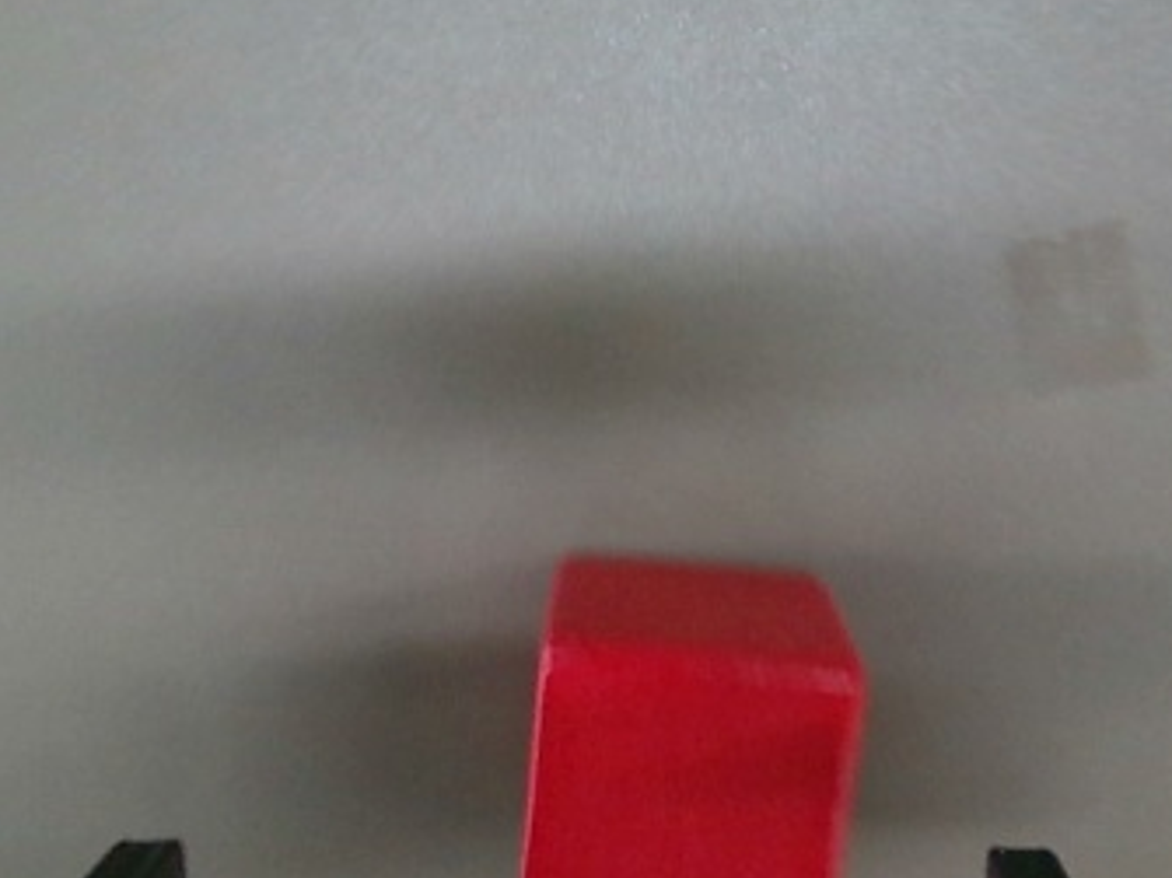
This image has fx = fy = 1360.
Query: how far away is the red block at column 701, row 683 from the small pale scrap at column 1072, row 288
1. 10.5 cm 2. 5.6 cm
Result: 1.
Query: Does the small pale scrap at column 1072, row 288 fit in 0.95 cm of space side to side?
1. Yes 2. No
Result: 2.
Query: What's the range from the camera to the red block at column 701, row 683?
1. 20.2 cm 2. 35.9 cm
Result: 1.
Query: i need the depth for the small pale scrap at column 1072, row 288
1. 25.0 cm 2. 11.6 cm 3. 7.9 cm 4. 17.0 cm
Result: 1.
